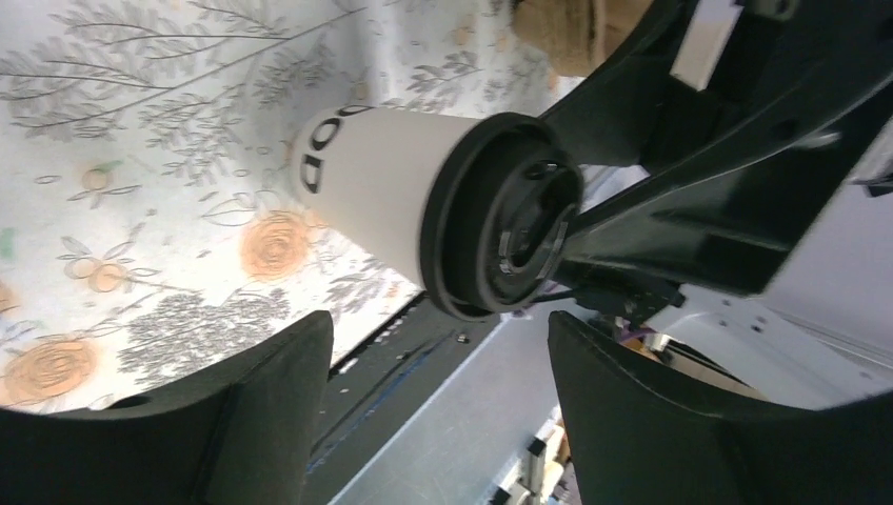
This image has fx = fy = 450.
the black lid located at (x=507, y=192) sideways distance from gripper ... Right 2 centimeters.
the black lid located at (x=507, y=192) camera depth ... 16 centimeters.
